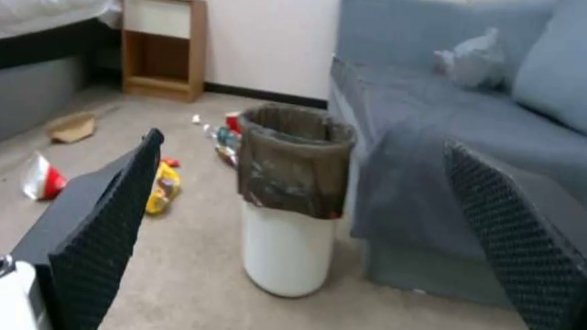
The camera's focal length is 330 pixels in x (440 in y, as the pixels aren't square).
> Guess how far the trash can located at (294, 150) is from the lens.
Approx. 58.2 centimetres
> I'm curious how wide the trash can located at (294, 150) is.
Approx. 20.6 centimetres
